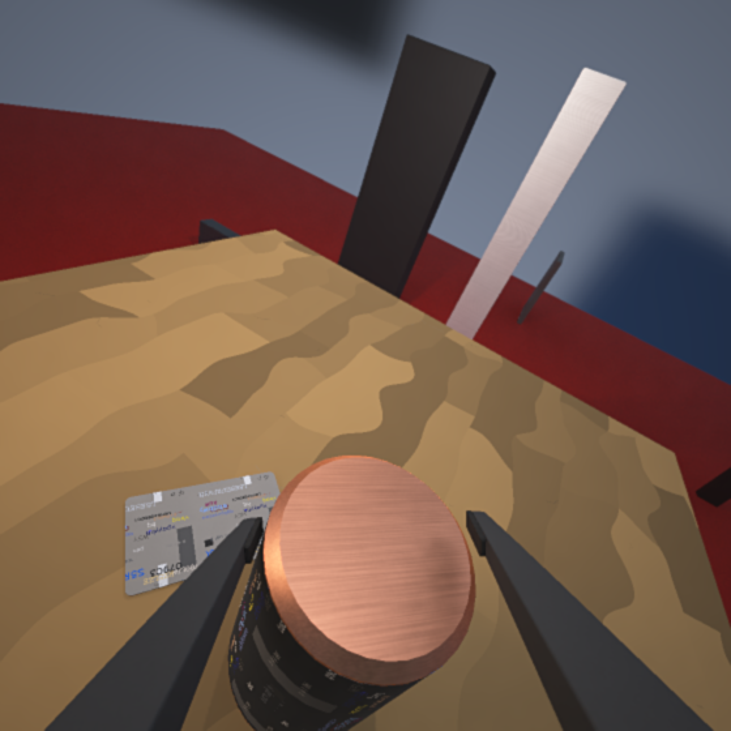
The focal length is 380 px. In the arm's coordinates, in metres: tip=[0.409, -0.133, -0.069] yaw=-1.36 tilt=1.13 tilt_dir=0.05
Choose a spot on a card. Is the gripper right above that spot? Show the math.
Card: at (188, 526)
Spot straight below the gripper: (364, 521)
Error right in the image ≈ -0.068 m
Error up in the image ≈ 0.046 m
Image right, in the arm's axes = (cos(yaw), sin(yaw)) = (cos(-1.36), sin(-1.36)) = (0.209, -0.978)
Image up, in the arm's axes = (-sin(yaw), cos(yaw)) = (0.978, 0.209)
Move = error right · image right + error up · image up = -0.068 · (0.209, -0.978) + 0.046 · (0.978, 0.209) = (0.031, 0.076) m
Target = tip + move = (0.409, -0.133) + (0.031, 0.076) = (0.440, -0.057) m
Length of the move = √(0.031² + 0.076²) = 0.082 m
Lined up (within 0.02 m)? 0.082 ≥ 0.02, so no
